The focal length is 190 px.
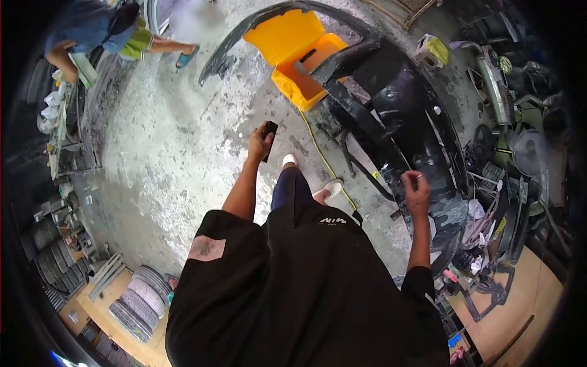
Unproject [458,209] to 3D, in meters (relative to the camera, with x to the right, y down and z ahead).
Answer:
(0.689, 0.076, 0.550)

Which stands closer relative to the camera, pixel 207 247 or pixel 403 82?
pixel 207 247

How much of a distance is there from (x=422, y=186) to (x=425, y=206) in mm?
52

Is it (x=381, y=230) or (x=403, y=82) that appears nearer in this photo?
(x=403, y=82)

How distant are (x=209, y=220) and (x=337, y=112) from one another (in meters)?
0.487

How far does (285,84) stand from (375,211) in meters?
1.186

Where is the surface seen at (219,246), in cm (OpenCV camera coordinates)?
(-12.7, 9.6, 30.0)

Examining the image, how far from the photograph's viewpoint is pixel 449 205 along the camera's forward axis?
51.6cm

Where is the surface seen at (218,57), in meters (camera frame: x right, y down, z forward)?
(-0.306, -0.549, 0.586)

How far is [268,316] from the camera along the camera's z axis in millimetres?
172

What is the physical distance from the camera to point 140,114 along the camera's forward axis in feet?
4.356

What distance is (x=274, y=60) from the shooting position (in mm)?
716

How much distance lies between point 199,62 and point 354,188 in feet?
5.440

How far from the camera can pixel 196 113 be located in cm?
130.6

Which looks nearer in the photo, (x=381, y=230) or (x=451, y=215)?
(x=451, y=215)

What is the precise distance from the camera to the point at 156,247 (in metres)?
1.869

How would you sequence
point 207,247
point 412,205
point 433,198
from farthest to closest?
point 433,198 > point 412,205 > point 207,247

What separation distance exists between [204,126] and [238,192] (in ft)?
3.845

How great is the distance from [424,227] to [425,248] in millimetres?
54

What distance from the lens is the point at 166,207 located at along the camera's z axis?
161.8 centimetres

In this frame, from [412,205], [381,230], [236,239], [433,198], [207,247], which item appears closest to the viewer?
[207,247]

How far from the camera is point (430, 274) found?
1.115 feet

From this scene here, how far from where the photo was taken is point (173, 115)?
4.319 feet
